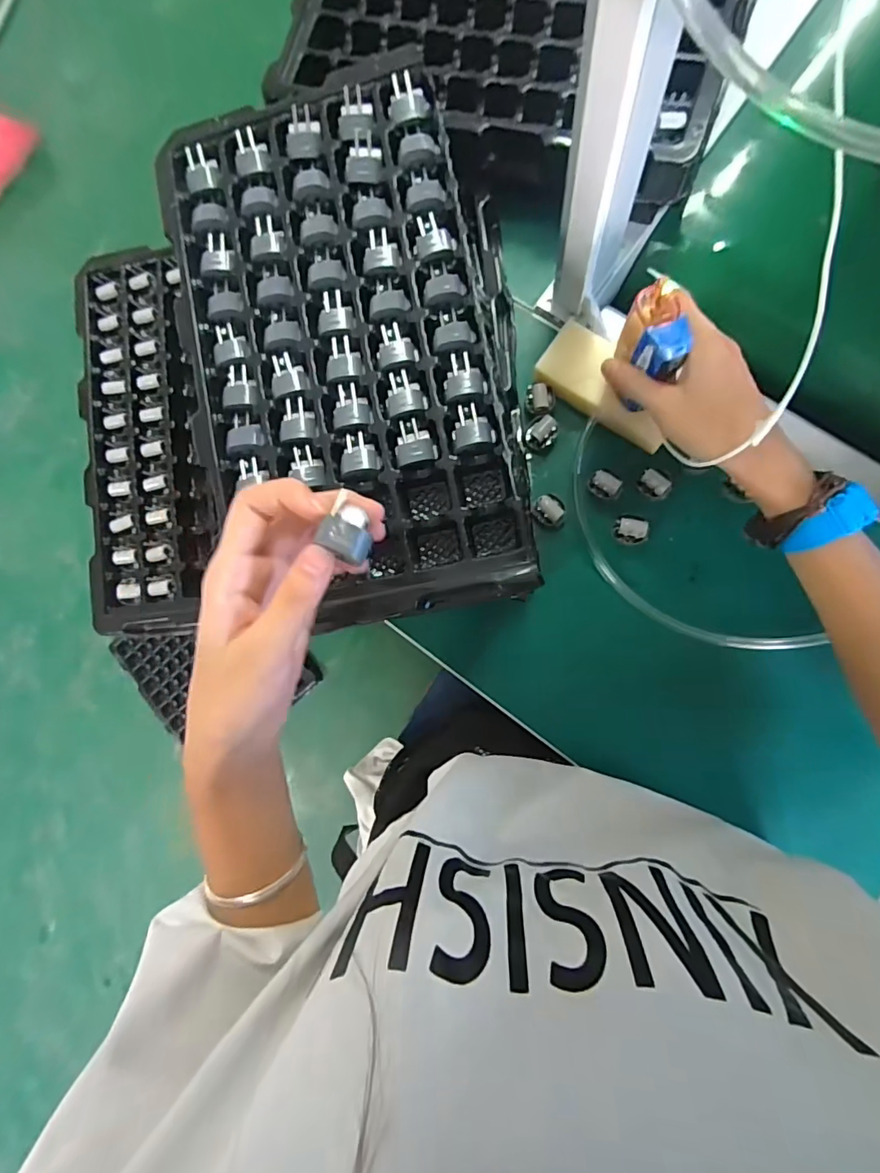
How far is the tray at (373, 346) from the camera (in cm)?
35.1
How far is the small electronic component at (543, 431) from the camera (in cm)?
43.2
